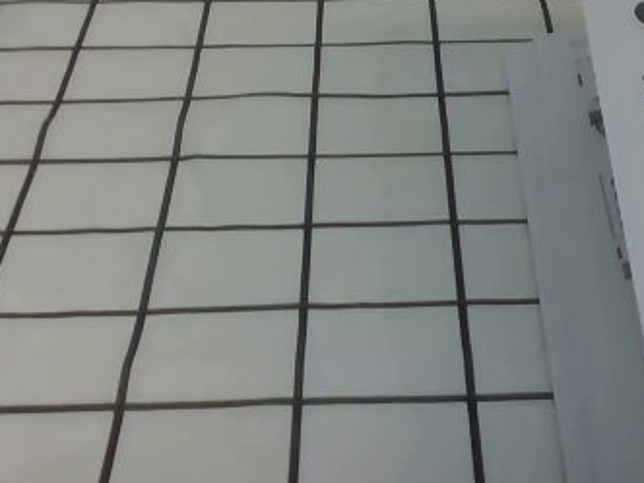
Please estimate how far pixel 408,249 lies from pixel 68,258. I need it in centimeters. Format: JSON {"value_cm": 11.3}
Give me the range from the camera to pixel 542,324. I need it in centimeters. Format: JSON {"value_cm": 35.8}
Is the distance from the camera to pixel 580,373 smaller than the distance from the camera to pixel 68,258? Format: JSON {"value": true}
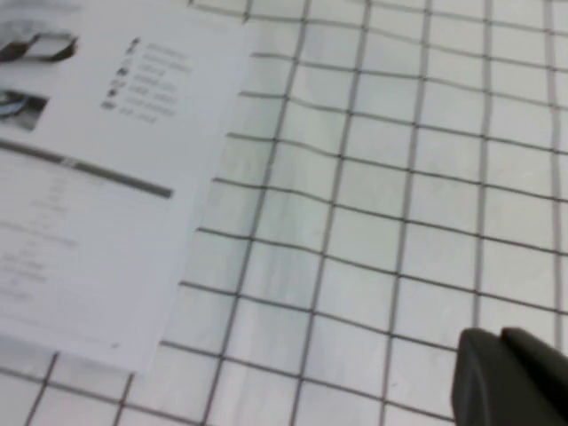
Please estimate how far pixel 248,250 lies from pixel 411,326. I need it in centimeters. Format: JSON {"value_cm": 11.3}
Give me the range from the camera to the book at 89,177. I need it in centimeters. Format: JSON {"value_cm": 36.8}
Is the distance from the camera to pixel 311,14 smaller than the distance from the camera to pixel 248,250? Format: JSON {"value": false}
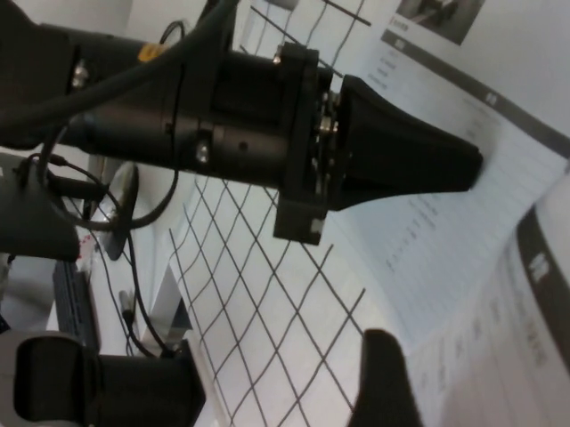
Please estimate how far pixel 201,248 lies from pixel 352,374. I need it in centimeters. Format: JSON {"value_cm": 26.5}
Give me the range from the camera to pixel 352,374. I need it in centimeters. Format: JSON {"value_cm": 33.3}
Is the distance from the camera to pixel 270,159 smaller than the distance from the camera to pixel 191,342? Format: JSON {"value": true}
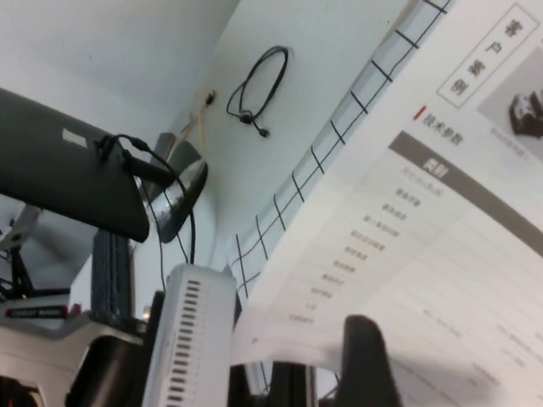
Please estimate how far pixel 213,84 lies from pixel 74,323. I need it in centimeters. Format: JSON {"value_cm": 84.0}
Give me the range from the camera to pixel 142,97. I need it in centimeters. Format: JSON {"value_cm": 134.8}
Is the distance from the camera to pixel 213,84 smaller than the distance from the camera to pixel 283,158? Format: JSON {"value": false}
